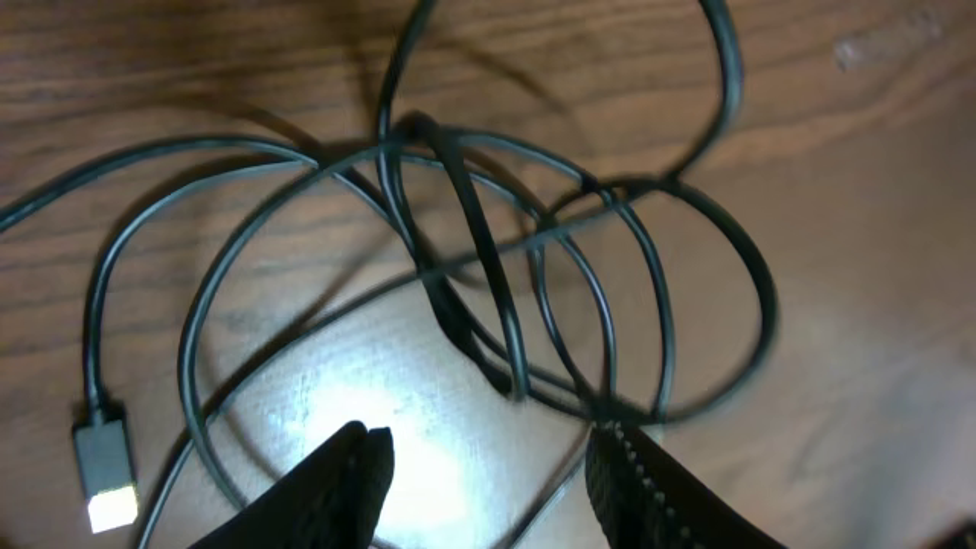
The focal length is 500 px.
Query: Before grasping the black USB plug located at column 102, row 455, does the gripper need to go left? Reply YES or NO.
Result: YES.
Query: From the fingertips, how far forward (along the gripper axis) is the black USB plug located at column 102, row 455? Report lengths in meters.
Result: 0.052 m.
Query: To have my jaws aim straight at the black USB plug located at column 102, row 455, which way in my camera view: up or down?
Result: Down.
